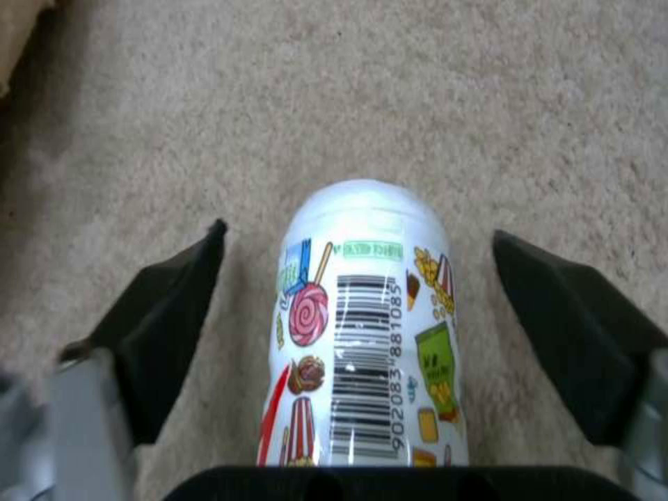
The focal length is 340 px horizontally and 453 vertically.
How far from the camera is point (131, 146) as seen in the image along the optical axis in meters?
0.15

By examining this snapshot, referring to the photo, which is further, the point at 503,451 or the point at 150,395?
the point at 503,451

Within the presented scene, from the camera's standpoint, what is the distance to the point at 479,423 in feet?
0.40

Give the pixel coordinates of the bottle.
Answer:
[366,327]

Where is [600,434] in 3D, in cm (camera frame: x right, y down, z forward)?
(6.1, 3.3, 7.8)

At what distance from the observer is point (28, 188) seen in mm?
144

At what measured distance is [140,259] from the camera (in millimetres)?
137

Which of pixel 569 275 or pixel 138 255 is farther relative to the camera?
pixel 138 255

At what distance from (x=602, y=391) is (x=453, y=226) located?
0.07 m

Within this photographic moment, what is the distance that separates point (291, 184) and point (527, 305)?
0.318ft

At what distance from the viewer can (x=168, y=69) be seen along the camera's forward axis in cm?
16.8

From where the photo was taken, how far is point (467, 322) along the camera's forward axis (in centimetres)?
13.2

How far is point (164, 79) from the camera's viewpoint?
0.17m

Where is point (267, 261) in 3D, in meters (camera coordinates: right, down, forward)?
(-0.027, 0.005, 0.139)

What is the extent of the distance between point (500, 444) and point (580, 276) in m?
0.05

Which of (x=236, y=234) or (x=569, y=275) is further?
(x=236, y=234)

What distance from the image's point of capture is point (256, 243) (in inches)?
5.57

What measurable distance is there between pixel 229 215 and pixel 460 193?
0.10 meters
